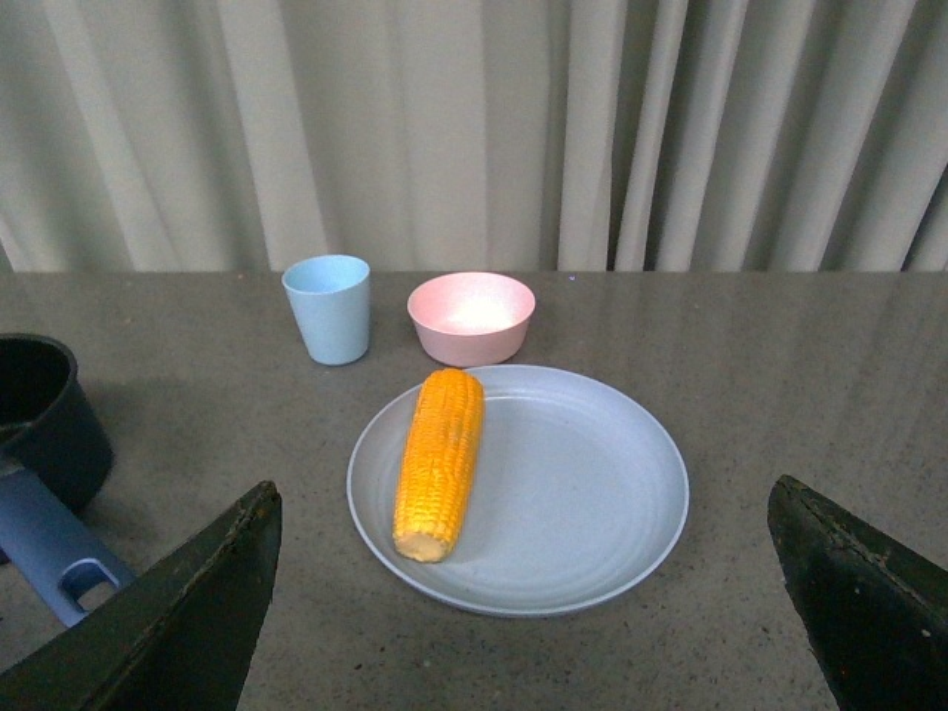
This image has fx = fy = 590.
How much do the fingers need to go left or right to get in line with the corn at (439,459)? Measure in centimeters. 3.1 left
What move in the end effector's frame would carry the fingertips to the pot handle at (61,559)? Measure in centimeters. 19.6 left, 14.1 down and 10.9 forward
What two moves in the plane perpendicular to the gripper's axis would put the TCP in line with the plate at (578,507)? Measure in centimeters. 6.1 right and 21.4 down
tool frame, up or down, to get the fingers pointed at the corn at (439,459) down
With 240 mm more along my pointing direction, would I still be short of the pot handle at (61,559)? No.
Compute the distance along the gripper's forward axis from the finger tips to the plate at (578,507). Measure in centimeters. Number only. 22.0
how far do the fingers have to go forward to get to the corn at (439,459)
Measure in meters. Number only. 0.220
